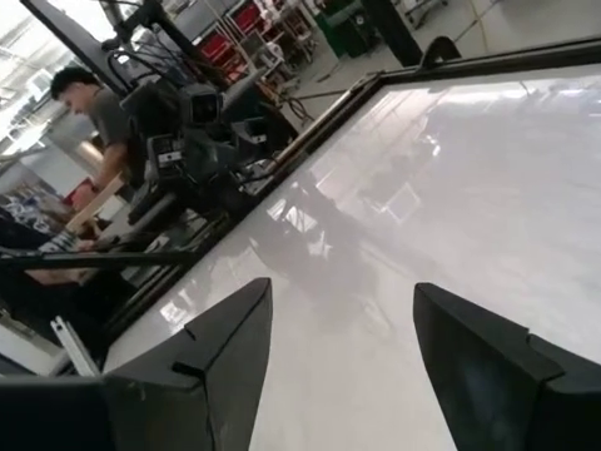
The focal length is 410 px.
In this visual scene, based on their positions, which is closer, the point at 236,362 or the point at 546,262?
the point at 236,362

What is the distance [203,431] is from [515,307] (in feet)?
0.74

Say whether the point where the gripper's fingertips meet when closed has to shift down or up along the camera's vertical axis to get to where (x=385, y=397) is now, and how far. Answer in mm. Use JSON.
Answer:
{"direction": "down", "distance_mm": 89}

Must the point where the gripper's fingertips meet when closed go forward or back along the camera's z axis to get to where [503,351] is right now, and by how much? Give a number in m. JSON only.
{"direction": "back", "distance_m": 0.044}

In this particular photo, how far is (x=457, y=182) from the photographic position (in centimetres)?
37.0

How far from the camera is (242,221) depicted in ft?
2.43

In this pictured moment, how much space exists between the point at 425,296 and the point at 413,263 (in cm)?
24.1

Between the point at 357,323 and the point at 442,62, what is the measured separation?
45.6 cm

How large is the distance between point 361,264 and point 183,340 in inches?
12.55

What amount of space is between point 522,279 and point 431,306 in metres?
0.19

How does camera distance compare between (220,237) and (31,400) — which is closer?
(31,400)

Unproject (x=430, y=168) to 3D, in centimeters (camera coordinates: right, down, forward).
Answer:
(13.5, -5.9, 42.1)

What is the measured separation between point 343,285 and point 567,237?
0.611 feet

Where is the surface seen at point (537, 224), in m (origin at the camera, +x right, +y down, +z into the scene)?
(0.159, 0.000, 0.268)

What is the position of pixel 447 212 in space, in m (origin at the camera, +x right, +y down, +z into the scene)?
(0.127, -0.011, 0.347)

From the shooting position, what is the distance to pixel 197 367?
61 millimetres

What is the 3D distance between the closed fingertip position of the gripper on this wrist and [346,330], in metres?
0.23

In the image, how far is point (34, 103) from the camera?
3.77 m

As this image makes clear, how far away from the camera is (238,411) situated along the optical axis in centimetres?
7.5

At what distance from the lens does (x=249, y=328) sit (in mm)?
81

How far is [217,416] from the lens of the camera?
6.4cm

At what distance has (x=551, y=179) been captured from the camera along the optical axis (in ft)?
0.95

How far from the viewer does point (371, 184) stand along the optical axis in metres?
0.49

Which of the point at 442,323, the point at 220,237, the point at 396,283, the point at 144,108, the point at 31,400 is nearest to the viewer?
the point at 31,400

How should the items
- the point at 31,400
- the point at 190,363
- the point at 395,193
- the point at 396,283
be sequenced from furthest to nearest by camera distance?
the point at 395,193, the point at 396,283, the point at 190,363, the point at 31,400

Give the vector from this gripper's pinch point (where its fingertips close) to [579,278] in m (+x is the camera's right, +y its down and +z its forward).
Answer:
(0.141, 0.010, 0.110)
